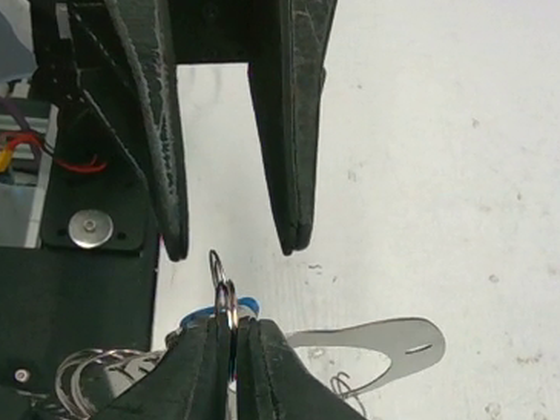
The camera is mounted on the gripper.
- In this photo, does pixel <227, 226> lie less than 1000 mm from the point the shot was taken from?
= yep
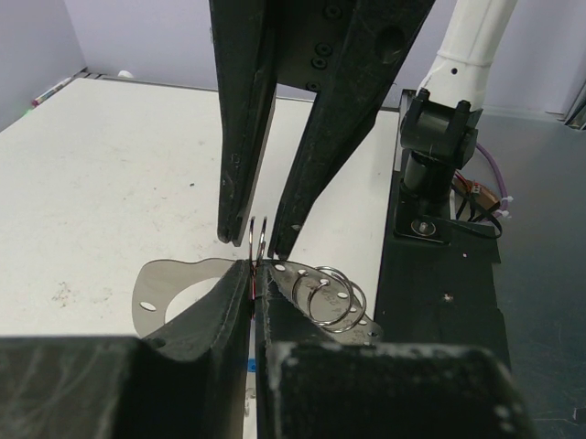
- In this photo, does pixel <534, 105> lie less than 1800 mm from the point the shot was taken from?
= yep
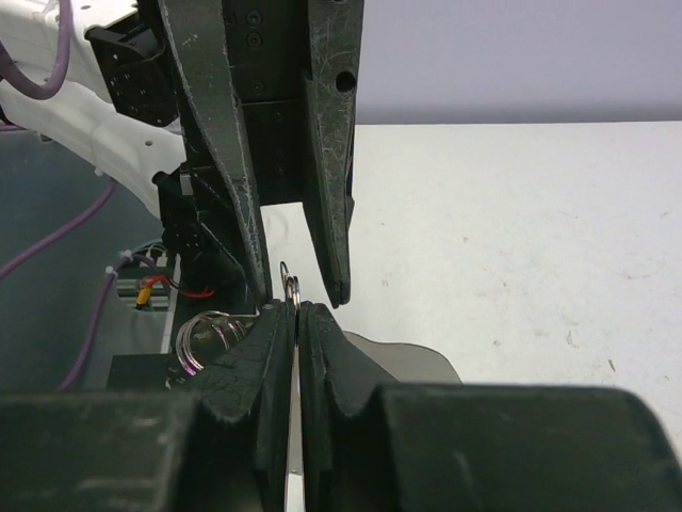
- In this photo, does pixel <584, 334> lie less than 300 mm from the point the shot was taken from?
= nope
